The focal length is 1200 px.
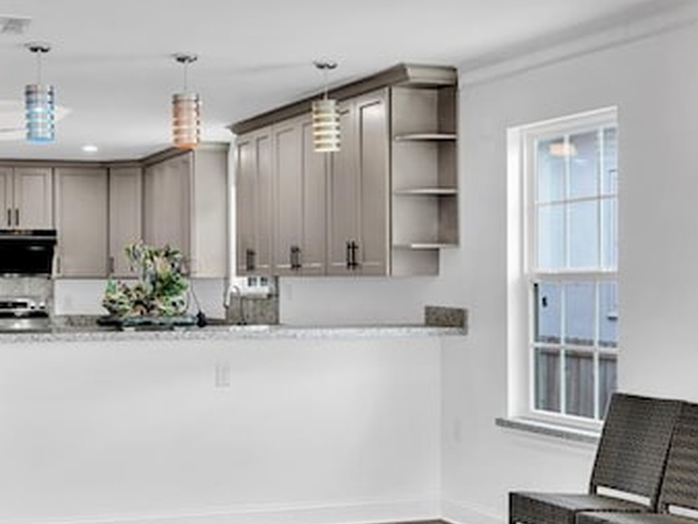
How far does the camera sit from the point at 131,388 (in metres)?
5.97

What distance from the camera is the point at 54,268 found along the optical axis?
10.6 m

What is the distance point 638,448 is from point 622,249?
924 mm

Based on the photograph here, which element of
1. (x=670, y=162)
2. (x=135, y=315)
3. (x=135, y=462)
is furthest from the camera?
(x=135, y=315)

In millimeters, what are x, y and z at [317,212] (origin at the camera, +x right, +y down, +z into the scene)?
(-189, -297, 7242)

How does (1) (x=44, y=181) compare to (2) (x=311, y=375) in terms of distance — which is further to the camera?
(1) (x=44, y=181)

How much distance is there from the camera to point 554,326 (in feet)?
19.6

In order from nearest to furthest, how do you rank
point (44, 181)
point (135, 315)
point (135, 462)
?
point (135, 462), point (135, 315), point (44, 181)

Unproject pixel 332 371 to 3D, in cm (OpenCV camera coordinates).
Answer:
(-9, 59, 643)

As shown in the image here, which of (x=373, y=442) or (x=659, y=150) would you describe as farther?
(x=373, y=442)

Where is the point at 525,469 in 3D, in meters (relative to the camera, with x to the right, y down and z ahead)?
(0.86, 1.01, 5.95)

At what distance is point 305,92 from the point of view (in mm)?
7075

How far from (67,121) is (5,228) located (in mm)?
2581

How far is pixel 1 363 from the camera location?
5686 mm

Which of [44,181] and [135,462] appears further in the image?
[44,181]

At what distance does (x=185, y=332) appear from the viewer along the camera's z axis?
6098mm

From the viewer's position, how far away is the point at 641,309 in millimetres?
5229

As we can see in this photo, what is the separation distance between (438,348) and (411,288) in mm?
457

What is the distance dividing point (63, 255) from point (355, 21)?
6062mm

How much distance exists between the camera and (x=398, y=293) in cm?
709

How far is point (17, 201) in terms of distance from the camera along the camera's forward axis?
10486mm

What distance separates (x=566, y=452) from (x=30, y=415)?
8.39ft

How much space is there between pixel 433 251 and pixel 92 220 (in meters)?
4.93
